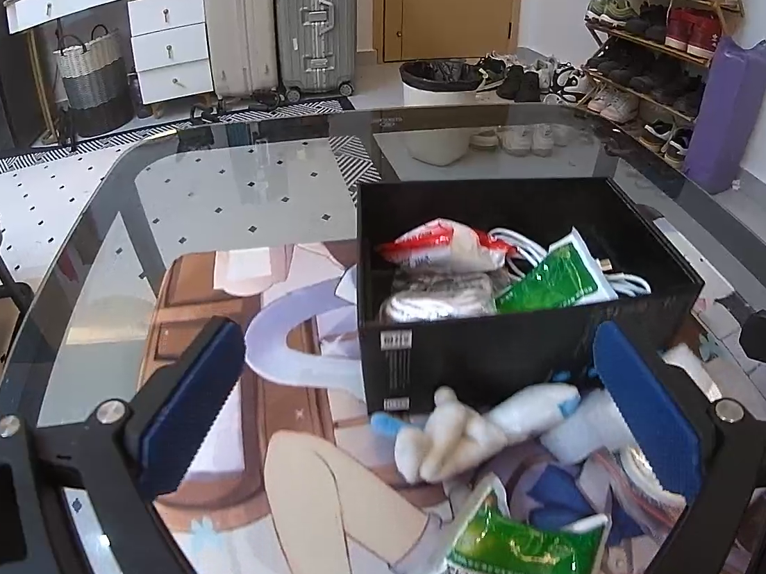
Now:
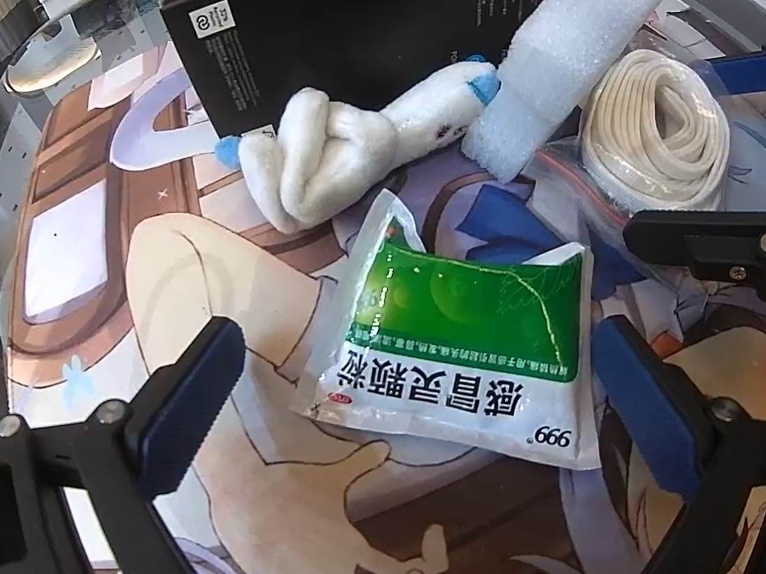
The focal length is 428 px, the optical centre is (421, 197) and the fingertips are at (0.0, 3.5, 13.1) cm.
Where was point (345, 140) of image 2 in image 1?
[473, 440]
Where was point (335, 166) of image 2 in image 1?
[461, 455]
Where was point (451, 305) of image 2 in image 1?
[520, 551]
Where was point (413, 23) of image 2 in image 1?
[532, 356]
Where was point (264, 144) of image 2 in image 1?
[419, 436]
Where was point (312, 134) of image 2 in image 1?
[454, 437]
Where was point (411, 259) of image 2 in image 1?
[501, 522]
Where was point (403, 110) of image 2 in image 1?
[512, 418]
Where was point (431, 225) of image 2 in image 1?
[509, 489]
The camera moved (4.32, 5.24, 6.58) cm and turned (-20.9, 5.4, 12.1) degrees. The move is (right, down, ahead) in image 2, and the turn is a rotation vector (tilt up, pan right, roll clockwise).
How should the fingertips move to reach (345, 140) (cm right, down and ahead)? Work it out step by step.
Match in image 1: (473, 440)
Lens distortion: too large to triangulate
Depth ~ 12.5 cm
Right of the camera = (x - centre x) * depth / focal length = (345 - 421) * 12.5 / 428 = -2.2 cm
Down from the camera = (y - centre y) * depth / focal length = (140 - 197) * 12.5 / 428 = -1.7 cm
From the fingertips = (right, down, depth) - fingertips = (-2.2, -1.7, 12.5) - (0.0, 3.5, 13.1) = (-2.2, -5.2, -0.6) cm
Would closing now pinch that exact spot? no
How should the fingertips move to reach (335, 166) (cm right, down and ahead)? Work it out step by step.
Match in image 1: (461, 455)
Lens distortion: too large to triangulate
Depth ~ 12.5 cm
Right of the camera = (x - centre x) * depth / focal length = (335 - 421) * 12.5 / 428 = -2.5 cm
Down from the camera = (y - centre y) * depth / focal length = (166 - 197) * 12.5 / 428 = -0.9 cm
From the fingertips = (right, down, depth) - fingertips = (-2.5, -0.9, 12.5) - (0.0, 3.5, 13.1) = (-2.5, -4.4, -0.6) cm
Would closing now pinch that exact spot? no
